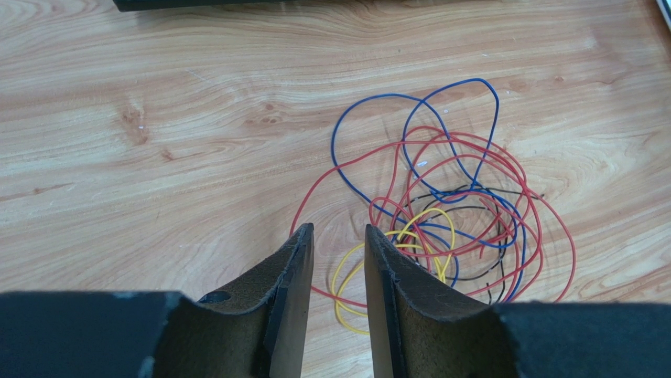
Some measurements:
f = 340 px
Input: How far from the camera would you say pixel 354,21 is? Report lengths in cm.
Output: Approx. 28.6 cm.
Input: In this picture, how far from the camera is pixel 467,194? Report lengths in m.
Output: Approx. 0.266 m.
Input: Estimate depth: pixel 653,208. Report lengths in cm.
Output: Approx. 31.6 cm.
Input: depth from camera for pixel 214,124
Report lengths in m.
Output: Approx. 0.240 m.
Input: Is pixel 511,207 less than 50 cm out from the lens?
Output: Yep.
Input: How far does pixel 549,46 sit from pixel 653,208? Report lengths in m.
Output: Approx. 0.181 m.
